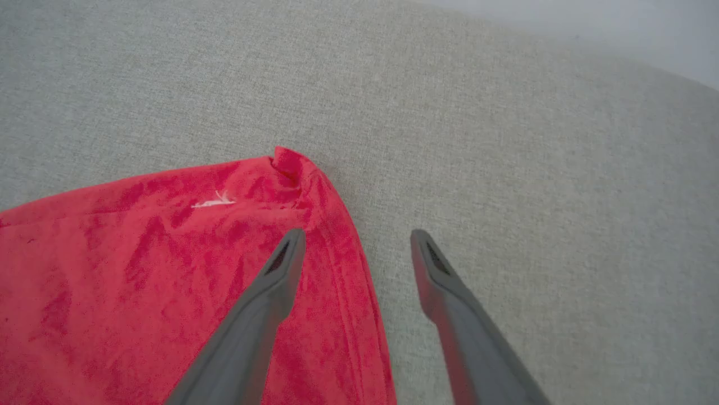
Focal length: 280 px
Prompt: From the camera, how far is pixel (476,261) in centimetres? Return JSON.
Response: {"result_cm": 17.0}

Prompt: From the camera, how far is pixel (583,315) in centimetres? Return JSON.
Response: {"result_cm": 16.8}

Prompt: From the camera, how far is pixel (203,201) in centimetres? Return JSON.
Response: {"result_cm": 16.4}

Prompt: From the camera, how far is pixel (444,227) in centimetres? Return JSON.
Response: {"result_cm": 17.5}

